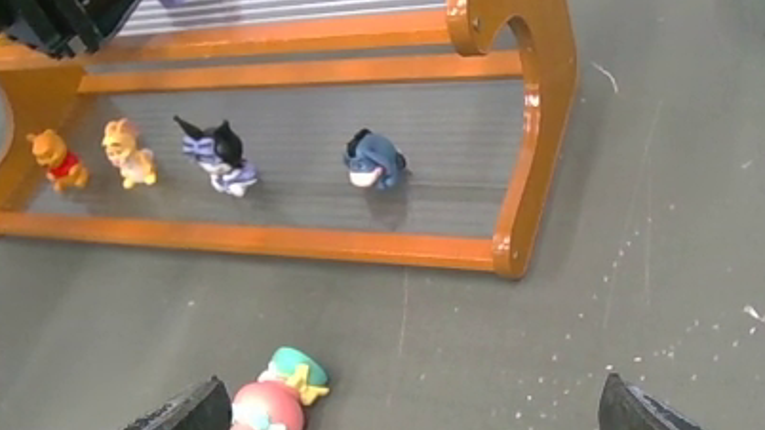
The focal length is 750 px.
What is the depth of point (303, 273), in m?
0.515
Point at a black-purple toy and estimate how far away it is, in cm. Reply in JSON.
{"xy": [223, 153], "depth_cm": 52.6}
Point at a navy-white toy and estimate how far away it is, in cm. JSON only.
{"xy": [372, 160], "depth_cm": 48.6}
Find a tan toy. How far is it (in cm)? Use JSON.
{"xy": [124, 149], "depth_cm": 57.2}
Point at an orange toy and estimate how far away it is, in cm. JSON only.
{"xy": [56, 156], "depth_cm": 59.9}
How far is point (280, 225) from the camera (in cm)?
53.6
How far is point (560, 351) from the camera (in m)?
0.420
